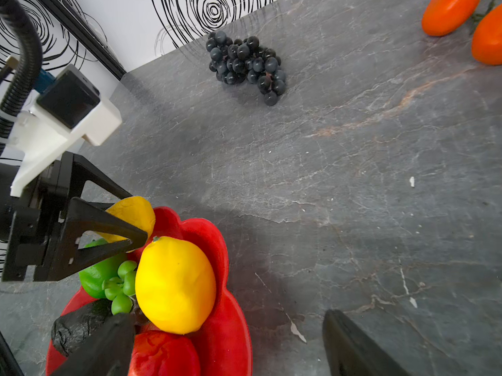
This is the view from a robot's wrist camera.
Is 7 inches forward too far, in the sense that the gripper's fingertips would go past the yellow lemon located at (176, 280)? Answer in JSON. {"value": true}
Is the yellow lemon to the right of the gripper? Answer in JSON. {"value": false}
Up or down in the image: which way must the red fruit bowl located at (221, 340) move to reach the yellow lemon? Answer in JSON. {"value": "up"}
